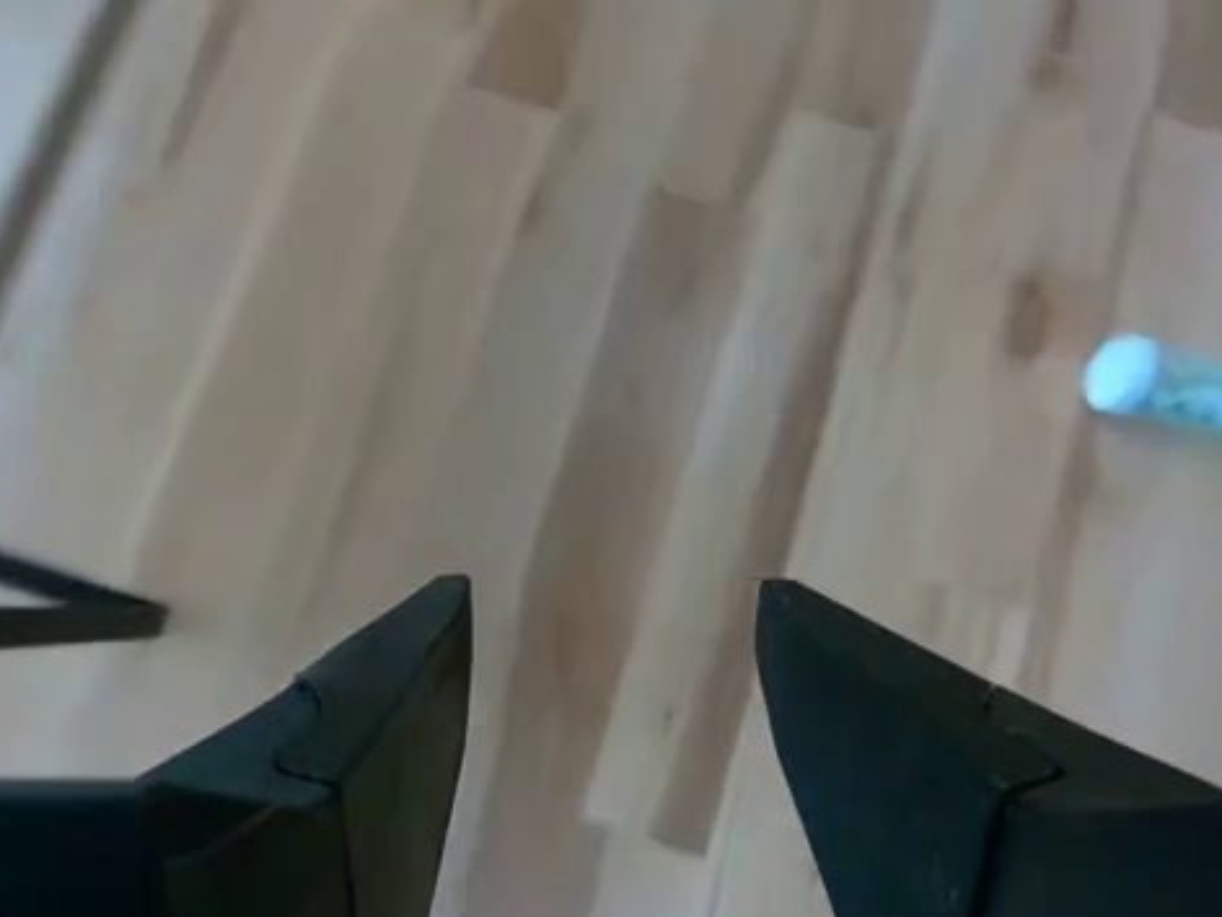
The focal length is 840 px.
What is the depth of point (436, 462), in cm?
30.1
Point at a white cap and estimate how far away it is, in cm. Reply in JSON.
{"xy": [1122, 374], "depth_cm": 29.2}
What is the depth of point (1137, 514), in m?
0.301
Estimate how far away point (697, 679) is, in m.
0.289
